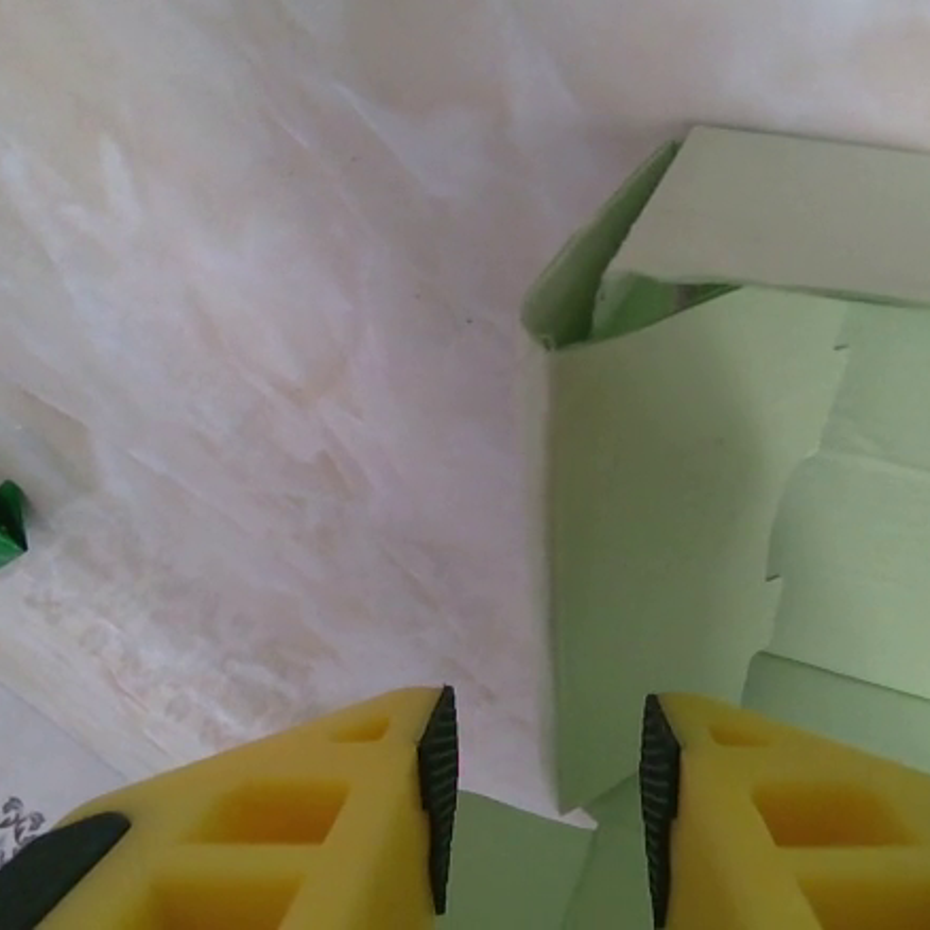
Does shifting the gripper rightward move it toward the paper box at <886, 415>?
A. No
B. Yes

B

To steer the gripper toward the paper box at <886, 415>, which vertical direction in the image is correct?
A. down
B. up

B

